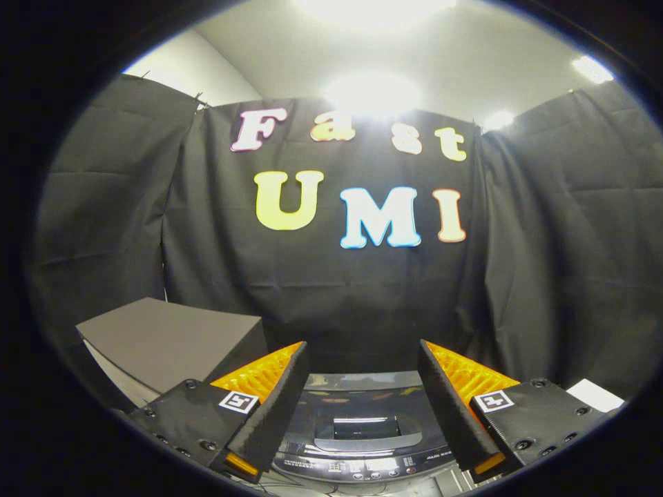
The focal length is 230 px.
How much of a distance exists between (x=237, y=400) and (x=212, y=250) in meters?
1.049

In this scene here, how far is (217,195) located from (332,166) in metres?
0.582

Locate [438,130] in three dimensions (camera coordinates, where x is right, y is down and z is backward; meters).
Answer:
(0.602, -0.831, -1.077)

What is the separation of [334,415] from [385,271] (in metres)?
0.733

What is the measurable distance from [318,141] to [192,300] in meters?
1.099

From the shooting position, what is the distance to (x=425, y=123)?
1086mm

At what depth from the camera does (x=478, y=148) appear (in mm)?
1042

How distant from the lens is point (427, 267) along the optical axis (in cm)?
98.9

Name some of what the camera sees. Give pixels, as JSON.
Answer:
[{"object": "grey box", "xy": [175, 342]}, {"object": "washer", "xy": [362, 431]}]

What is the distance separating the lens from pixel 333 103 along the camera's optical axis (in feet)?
3.581

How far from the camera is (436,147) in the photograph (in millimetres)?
1055

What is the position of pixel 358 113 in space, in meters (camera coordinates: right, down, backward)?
(0.114, -0.891, -1.075)

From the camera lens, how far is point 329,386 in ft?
1.438

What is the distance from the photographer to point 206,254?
95.9cm

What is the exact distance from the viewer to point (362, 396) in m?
0.399

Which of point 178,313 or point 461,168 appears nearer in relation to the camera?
point 178,313

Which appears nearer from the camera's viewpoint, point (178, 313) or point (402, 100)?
point (178, 313)

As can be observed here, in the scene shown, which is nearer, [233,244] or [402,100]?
[233,244]
